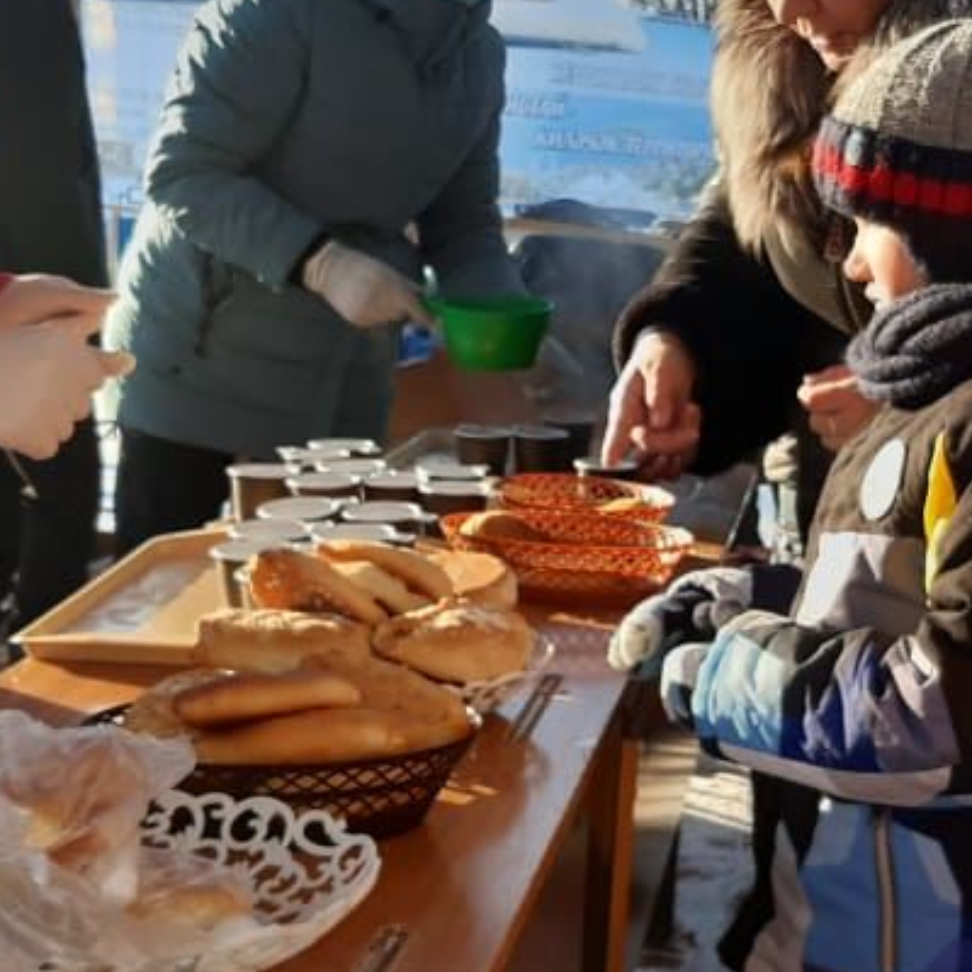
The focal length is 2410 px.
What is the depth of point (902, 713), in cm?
161.5
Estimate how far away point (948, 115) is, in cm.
168.6
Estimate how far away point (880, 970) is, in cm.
177.5
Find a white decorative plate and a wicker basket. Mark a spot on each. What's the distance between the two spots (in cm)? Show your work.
White decorative plate: pixel (256, 868), depth ≈ 136.5 cm
Wicker basket: pixel (343, 783), depth ≈ 144.2 cm
Gap in the image plane ≈ 5.5 cm
Depth gap = 144.2 - 136.5 = 7.7 cm
Straight-line distance = sqrt(gap in the image plane^2 + depth gap^2) = sqrt(5.5^2 + 7.7^2) = 9.5 cm
